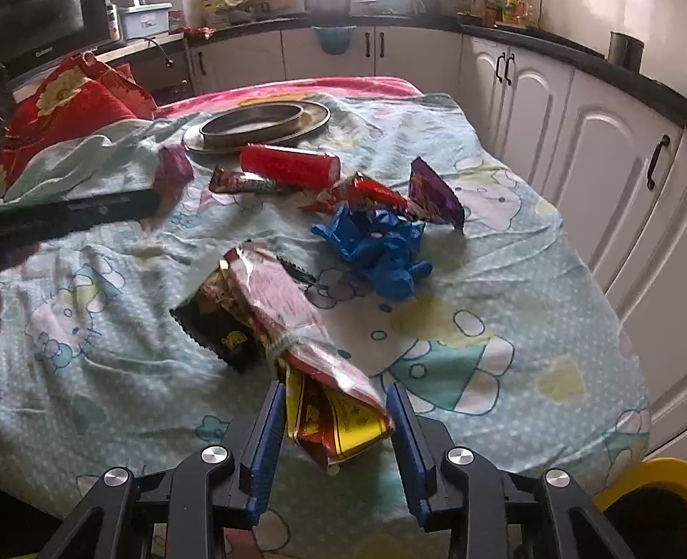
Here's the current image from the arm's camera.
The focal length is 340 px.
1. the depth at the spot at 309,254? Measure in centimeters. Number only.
22.5
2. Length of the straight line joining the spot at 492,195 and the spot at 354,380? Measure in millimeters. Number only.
245
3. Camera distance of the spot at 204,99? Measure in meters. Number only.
0.619
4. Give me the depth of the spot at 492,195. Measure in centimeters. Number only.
28.0
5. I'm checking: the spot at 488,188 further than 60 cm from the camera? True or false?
False.
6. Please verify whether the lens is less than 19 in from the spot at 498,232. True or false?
True.
